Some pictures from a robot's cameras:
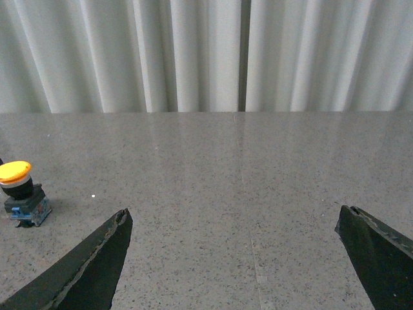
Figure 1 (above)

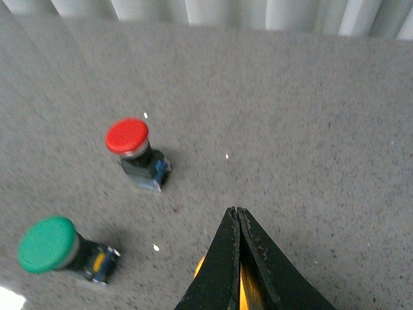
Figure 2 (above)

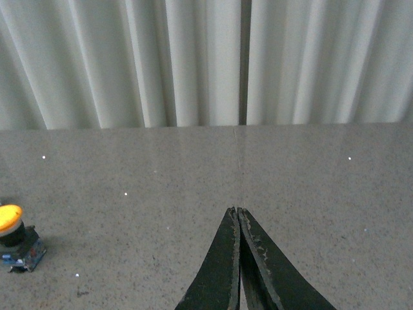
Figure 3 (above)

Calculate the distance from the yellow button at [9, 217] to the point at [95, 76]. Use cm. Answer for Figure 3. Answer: 42.3
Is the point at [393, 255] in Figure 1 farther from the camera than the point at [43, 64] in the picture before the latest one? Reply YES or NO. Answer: NO
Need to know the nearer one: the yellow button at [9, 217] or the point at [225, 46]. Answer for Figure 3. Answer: yellow button at [9, 217]
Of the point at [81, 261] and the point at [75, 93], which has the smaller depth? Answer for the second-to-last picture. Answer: point at [81, 261]
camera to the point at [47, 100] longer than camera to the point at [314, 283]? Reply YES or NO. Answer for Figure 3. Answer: YES
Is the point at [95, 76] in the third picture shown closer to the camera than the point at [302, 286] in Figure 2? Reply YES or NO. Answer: NO
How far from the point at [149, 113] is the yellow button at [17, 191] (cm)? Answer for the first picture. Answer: 41.5
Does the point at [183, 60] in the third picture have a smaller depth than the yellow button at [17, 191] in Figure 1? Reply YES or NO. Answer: NO
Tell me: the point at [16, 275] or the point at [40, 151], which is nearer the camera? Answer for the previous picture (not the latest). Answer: point at [16, 275]
